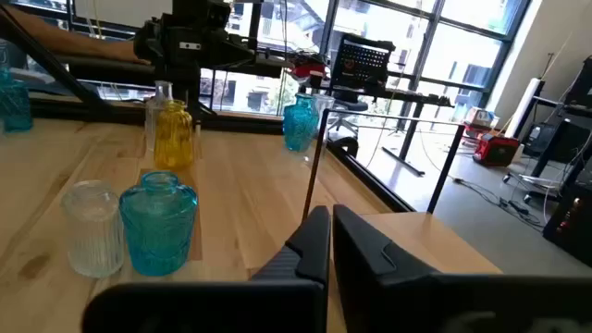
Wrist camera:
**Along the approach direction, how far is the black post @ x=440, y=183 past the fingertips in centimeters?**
Looks like 29.5 cm.

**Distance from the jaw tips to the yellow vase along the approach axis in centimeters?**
That'd be 38.0 cm.

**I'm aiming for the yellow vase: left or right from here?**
Left, that's it.

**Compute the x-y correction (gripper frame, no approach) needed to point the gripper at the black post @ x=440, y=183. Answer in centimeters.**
The gripper should go 18.6 cm to the right and 11.6 cm down.

